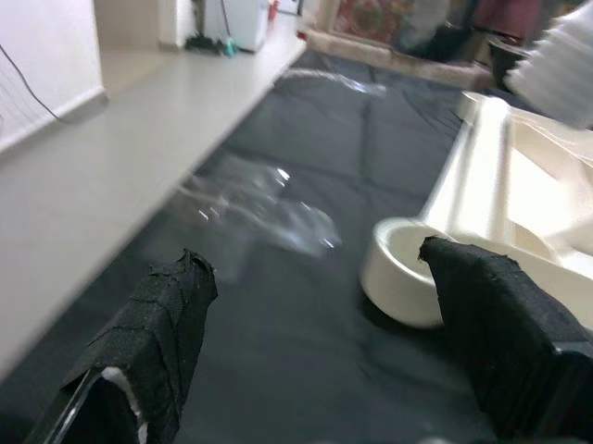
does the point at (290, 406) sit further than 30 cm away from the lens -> Nope
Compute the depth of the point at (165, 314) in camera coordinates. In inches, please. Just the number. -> 2.8
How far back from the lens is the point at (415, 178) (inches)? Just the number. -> 15.5
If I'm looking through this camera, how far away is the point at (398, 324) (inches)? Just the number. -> 8.9
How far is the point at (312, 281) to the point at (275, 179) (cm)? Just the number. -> 12.4
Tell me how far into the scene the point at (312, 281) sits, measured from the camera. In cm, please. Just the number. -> 24.1
